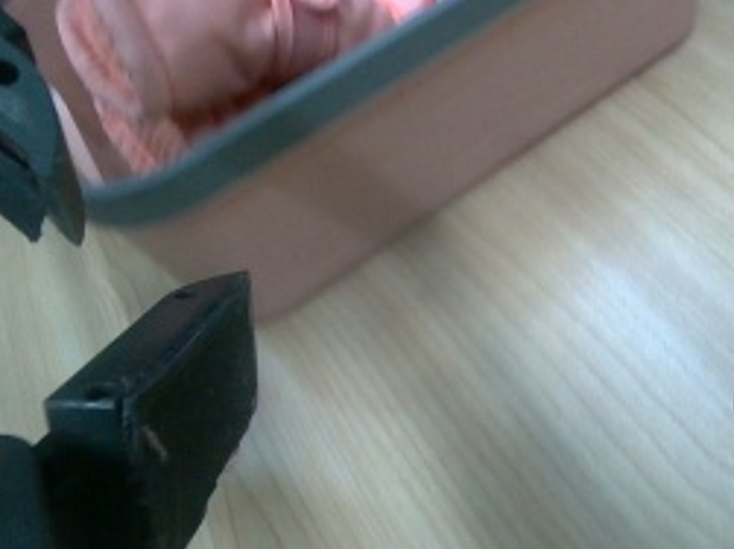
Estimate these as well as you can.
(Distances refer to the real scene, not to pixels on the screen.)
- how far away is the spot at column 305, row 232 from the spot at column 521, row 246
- around 0.080 meters
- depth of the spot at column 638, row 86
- around 0.260 meters
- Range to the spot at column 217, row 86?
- around 0.188 meters
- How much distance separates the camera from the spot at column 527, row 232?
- around 0.237 meters
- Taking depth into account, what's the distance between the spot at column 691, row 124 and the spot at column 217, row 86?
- around 0.180 meters
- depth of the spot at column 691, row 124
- around 0.241 meters
